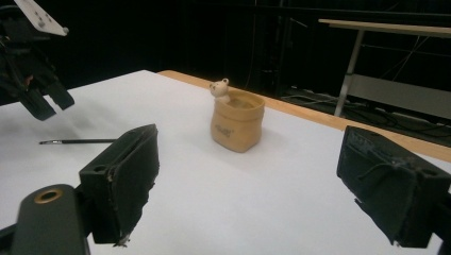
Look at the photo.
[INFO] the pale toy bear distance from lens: 13.4 inches.
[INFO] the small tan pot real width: 3.0 inches.
